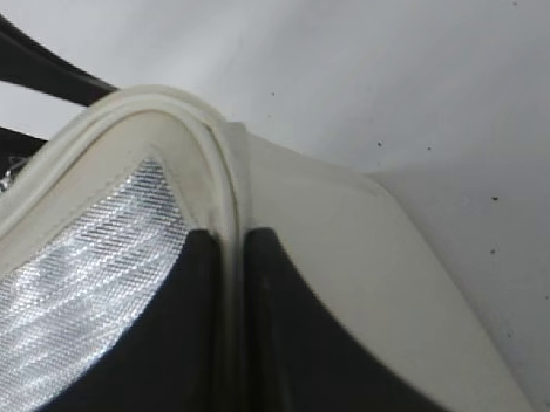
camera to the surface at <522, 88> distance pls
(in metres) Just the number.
0.216
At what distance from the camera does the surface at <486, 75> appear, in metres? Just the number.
0.223
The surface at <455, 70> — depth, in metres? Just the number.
0.230
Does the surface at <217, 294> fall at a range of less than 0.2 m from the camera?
yes
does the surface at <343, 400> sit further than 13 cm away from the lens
no
